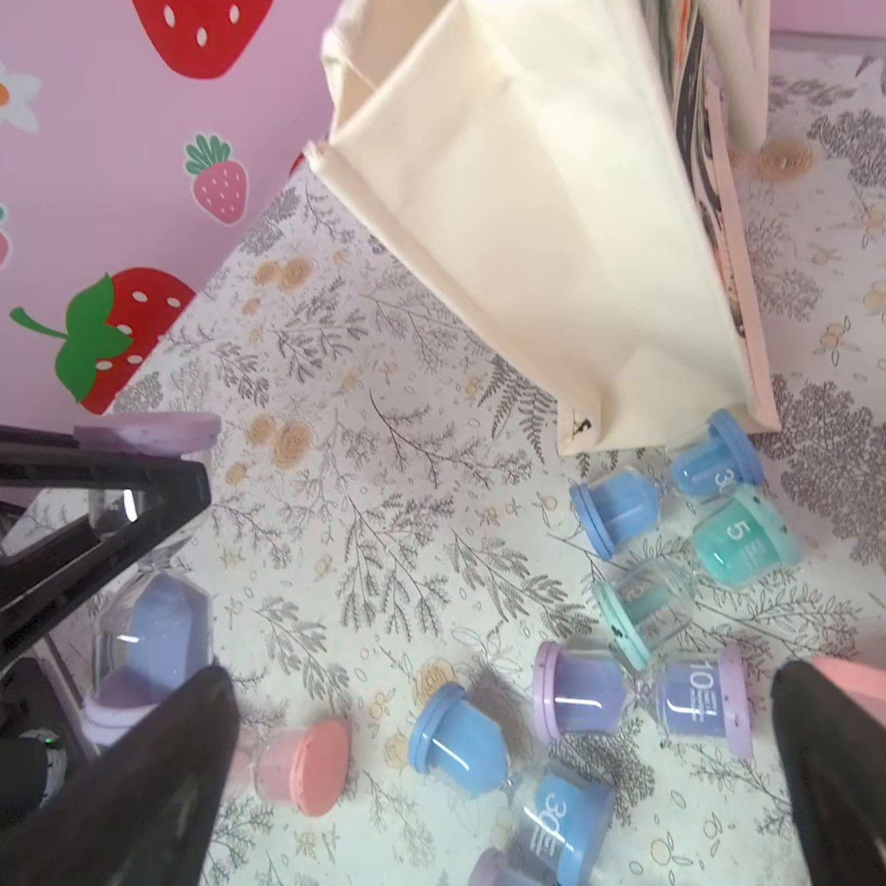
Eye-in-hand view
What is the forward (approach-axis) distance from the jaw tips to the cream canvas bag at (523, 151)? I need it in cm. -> 15.4
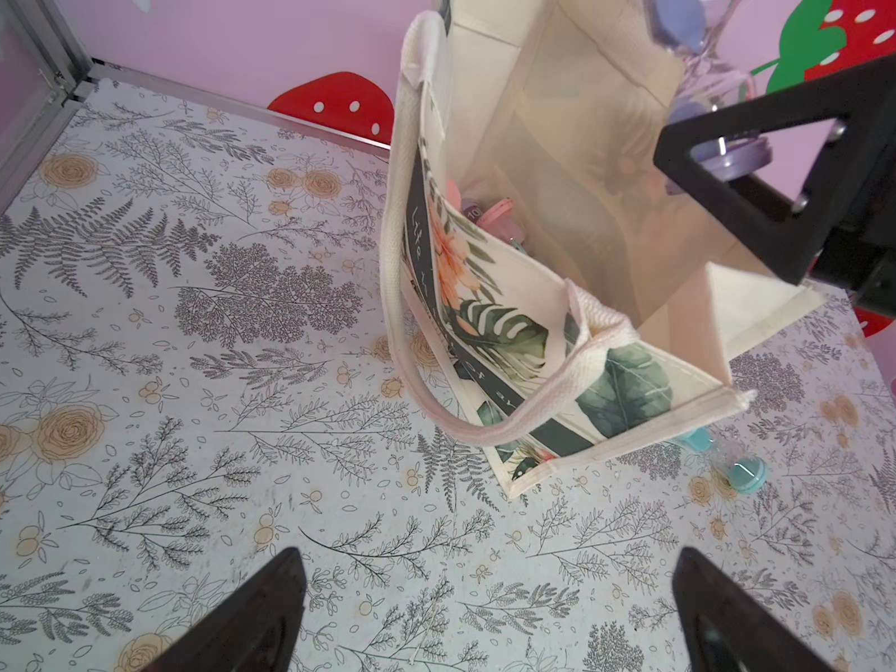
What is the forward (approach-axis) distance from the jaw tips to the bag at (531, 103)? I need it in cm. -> 29.2
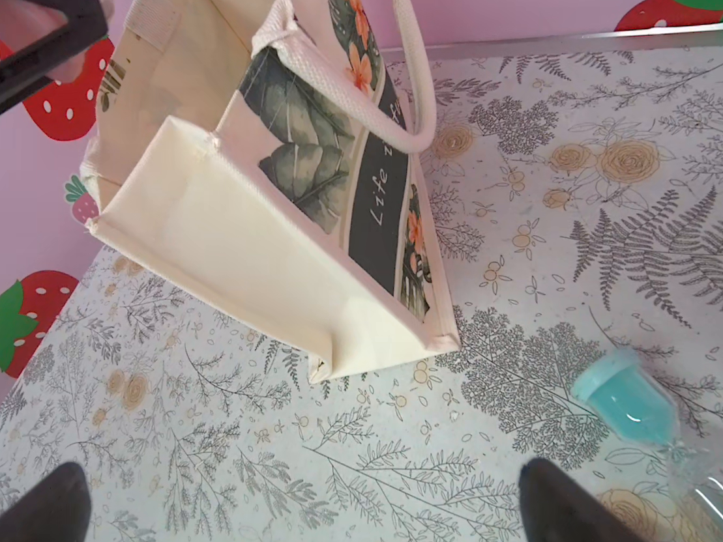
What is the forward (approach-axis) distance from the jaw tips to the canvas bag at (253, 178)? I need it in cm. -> 13.5
